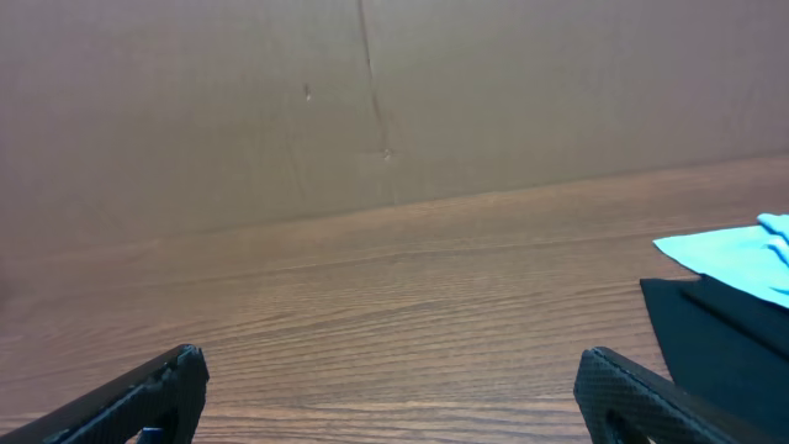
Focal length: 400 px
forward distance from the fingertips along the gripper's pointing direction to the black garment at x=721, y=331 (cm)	16.8
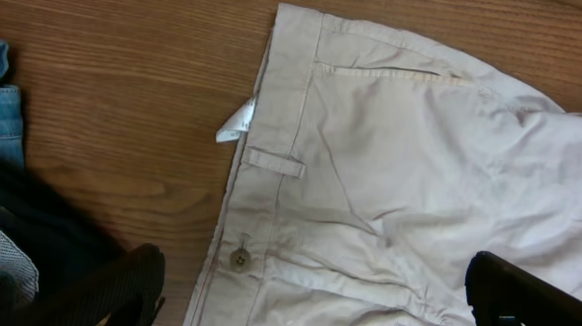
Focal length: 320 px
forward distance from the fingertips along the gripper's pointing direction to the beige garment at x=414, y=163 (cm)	19.9
